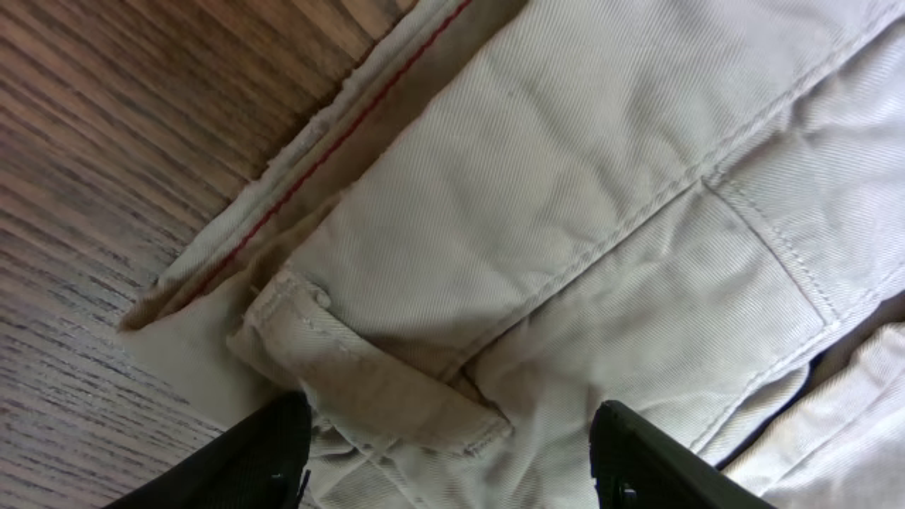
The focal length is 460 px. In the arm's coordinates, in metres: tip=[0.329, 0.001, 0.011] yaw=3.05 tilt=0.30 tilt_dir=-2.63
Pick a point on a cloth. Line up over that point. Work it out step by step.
Cloth: at (614, 233)
Where the gripper would land: (450, 418)
Error right in the picture ≈ 0.031 m
Error up in the picture ≈ 0.039 m
Picture right, in the arm's axes = (cos(yaw), sin(yaw)) = (cos(3.05), sin(3.05)) = (-0.996, 0.091)
Picture up, in the arm's axes = (-sin(yaw), cos(yaw)) = (-0.091, -0.996)
Move = error right · picture right + error up · picture up = 0.031 · (-0.996, 0.091) + 0.039 · (-0.091, -0.996) = (-0.034, -0.036) m
New position = tip + move = (0.329, 0.001) + (-0.034, -0.036) = (0.295, -0.035) m
Distance to move = √((-0.034)² + (-0.036)²) = 0.050 m
Lined up before the move (within 0.02 m)? 0.050 ≥ 0.02, so no
